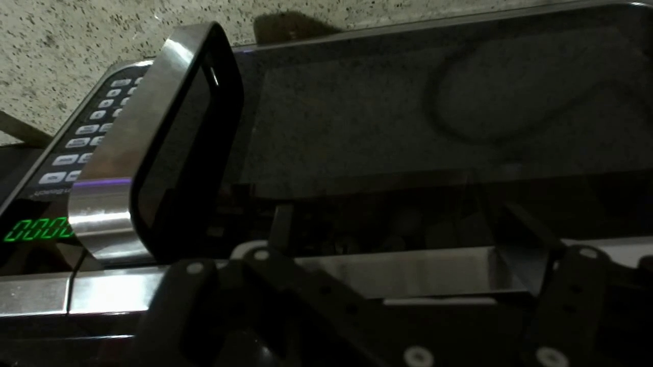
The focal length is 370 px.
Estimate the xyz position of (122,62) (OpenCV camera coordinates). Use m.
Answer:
(-0.200, -0.118, 0.362)

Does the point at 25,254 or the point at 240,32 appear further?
the point at 240,32

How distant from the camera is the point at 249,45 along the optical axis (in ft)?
1.236

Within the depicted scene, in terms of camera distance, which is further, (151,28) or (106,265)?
(151,28)

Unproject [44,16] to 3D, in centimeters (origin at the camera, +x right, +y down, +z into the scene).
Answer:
(-27.2, -16.1, 35.8)

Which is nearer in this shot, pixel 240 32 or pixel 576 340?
pixel 576 340

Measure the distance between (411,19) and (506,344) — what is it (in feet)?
1.099

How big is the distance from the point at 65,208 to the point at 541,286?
25.5 cm

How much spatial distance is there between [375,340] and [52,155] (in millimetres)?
290

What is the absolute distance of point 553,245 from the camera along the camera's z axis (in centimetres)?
12.6

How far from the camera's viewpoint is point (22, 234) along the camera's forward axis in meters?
0.219

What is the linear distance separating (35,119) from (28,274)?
343 mm

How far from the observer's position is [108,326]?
0.187 m

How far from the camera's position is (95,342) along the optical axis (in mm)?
201

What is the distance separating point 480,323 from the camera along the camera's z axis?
90mm

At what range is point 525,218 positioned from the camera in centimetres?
14.3

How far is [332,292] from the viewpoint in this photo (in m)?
0.091

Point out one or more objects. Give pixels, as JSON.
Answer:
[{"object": "door", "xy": [407, 118]}]
